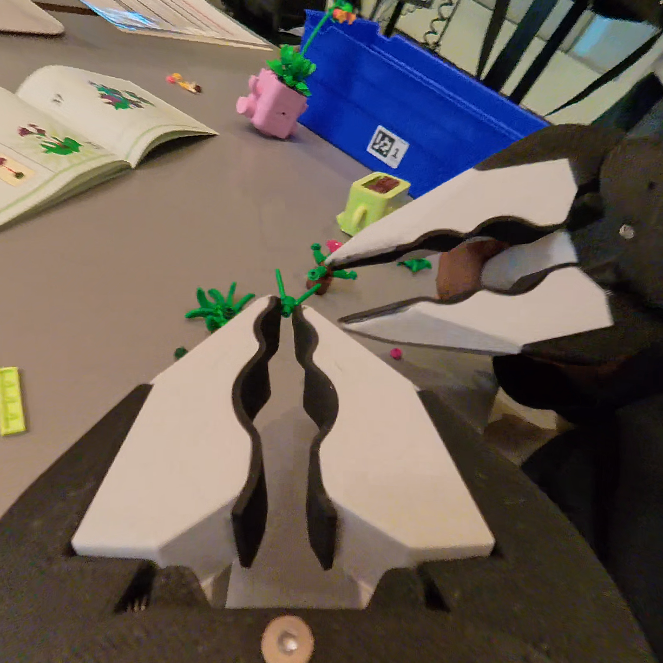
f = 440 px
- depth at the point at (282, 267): 32 cm
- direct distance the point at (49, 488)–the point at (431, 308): 12 cm
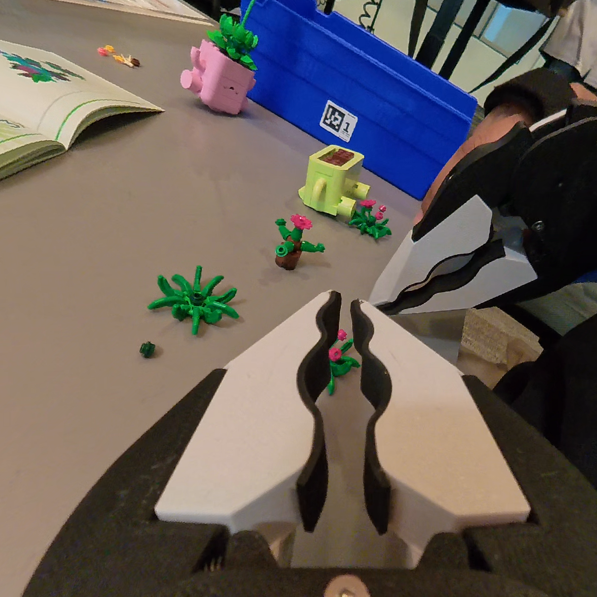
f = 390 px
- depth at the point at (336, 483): 17 cm
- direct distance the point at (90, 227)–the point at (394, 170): 35 cm
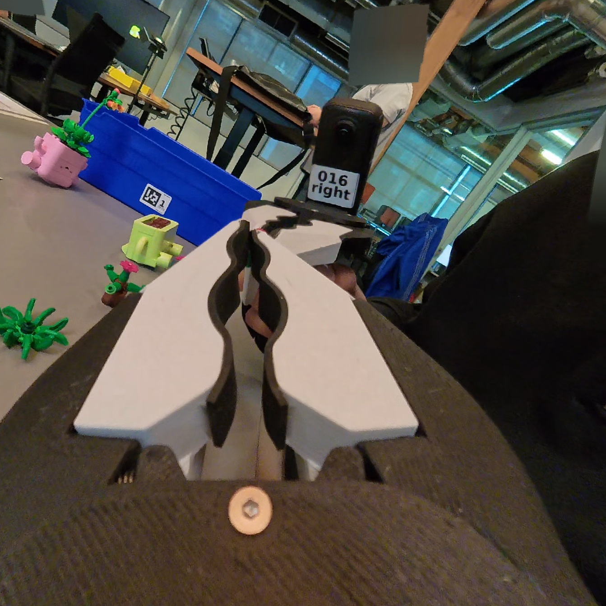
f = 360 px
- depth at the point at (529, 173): 484 cm
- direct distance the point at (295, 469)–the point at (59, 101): 249 cm
